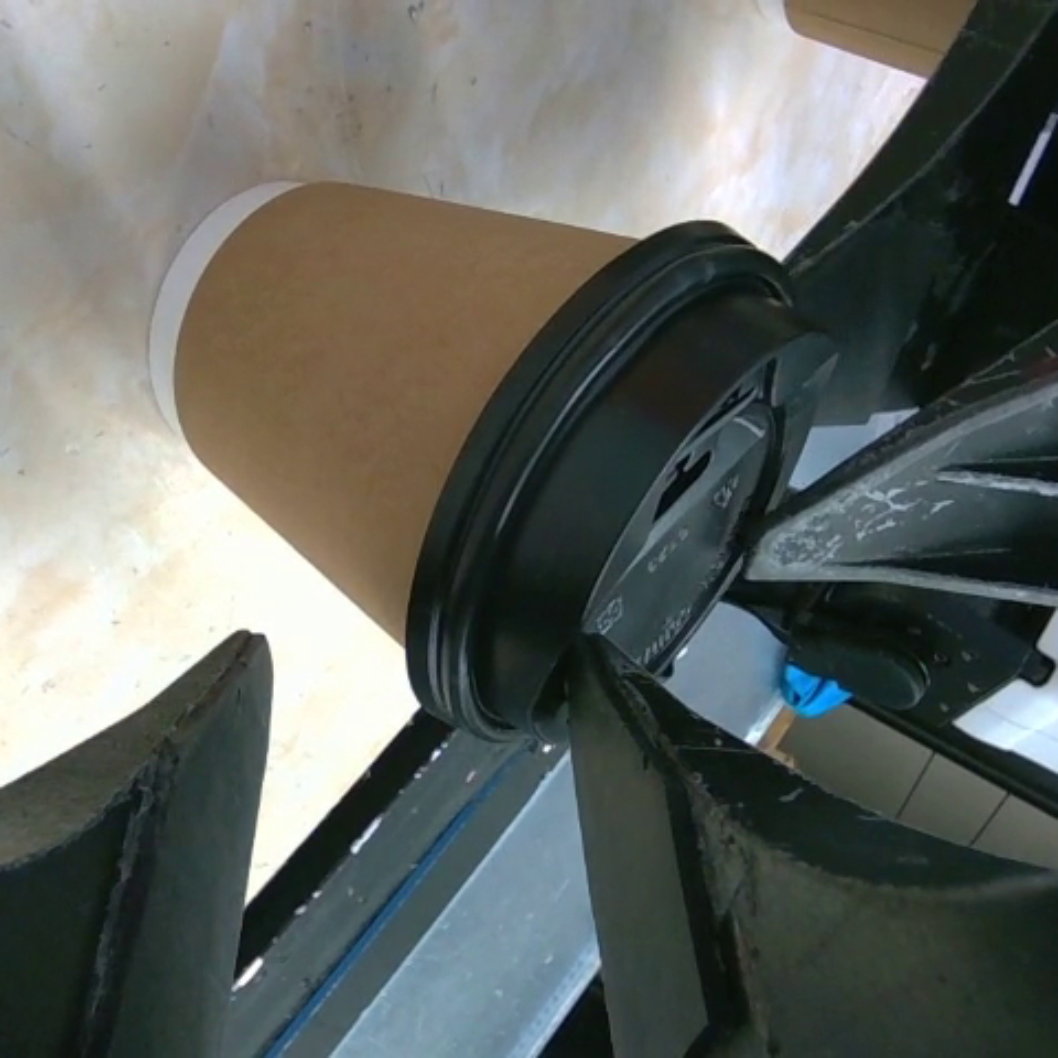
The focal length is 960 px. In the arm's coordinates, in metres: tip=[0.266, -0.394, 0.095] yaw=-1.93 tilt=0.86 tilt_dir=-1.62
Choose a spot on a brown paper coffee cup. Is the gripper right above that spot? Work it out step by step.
Brown paper coffee cup: pixel (355, 298)
Going straight down, the gripper lands at: (414, 653)
Gap right in the picture ≈ 0.018 m (as if seen from straight overhead; perspective puts the point's pixel left of the landing spot)
Gap up in the picture ≈ 0.045 m
Picture right, in the arm's axes = (cos(yaw), sin(yaw)) = (cos(-1.93), sin(-1.93)) = (-0.352, -0.936)
Picture up, in the arm's axes = (-sin(yaw), cos(yaw)) = (0.936, -0.352)
Move = gap right * picture right + gap up * picture up = 0.018 * (-0.352, -0.936) + 0.045 * (0.936, -0.352) = (0.036, -0.033) m
Target = tip + move = (0.266, -0.394) + (0.036, -0.033) = (0.302, -0.427) m
Length of the move = sqrt(0.036^2 + (-0.033)^2) = 0.049 m
Lined up (within 0.02 m)? 0.049 >= 0.02, so no
